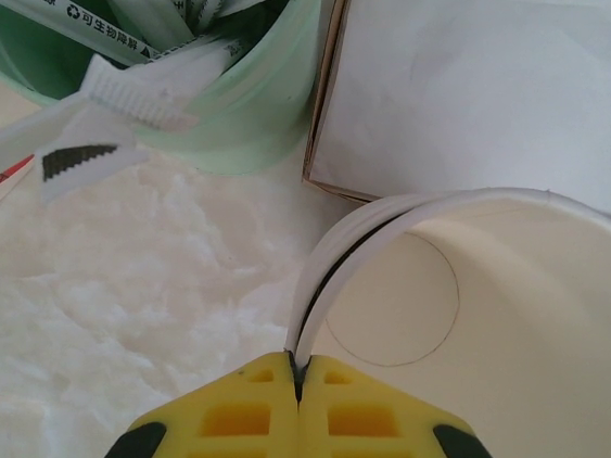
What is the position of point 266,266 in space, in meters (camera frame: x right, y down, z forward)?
(-0.024, 0.023, 0.262)

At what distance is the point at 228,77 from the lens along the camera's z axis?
104 millimetres

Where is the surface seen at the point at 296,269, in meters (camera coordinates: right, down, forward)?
(-0.005, 0.025, 0.262)

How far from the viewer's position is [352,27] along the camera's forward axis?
225 mm

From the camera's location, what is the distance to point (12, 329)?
264 mm

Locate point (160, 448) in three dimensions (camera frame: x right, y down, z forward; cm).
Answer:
(-2.0, 3.0, 5.8)

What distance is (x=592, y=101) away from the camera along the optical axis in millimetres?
227

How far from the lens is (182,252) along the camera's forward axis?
262mm

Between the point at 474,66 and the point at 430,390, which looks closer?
the point at 430,390

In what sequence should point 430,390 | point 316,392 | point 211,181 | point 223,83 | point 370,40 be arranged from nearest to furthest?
point 316,392
point 223,83
point 430,390
point 370,40
point 211,181

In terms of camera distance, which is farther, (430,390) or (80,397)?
(80,397)

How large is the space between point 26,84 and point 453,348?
0.520 feet

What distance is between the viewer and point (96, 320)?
26.4cm

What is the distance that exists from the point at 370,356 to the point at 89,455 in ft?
0.695

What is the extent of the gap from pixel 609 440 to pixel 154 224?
23.5 centimetres

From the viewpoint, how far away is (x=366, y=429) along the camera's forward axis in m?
0.074

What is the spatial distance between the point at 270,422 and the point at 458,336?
0.108 m

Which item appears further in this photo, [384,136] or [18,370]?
[18,370]

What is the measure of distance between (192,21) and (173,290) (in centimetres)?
15.7

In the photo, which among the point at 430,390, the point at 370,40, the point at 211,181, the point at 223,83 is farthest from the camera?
the point at 211,181

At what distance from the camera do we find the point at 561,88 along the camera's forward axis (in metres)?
0.226

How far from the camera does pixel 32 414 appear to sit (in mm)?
266

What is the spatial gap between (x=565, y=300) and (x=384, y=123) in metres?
0.134
